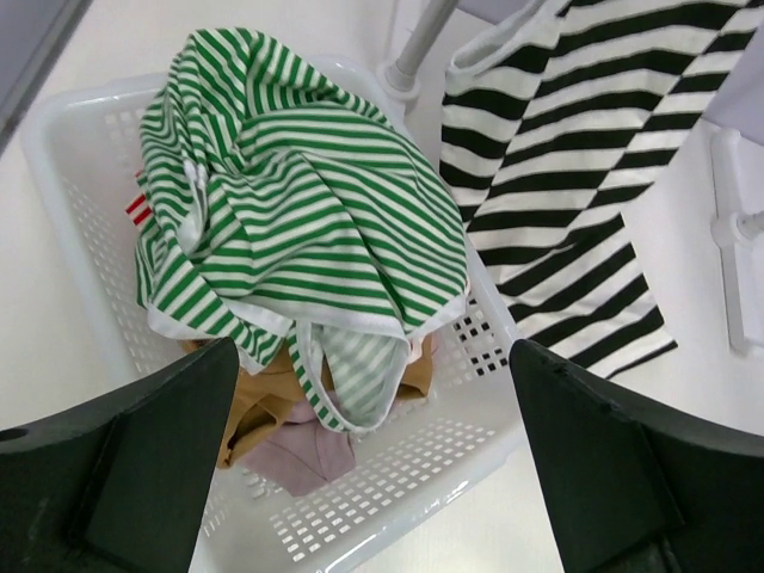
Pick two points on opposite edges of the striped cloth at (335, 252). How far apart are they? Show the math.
Physical size ≈ 22.7 cm
Opposite edges: (140, 143), (453, 319)
Size in the image = √((453 − 140)² + (319 − 143)²) = 359 px
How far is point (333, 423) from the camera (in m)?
0.29
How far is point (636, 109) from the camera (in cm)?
44.0
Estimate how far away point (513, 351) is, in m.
0.15
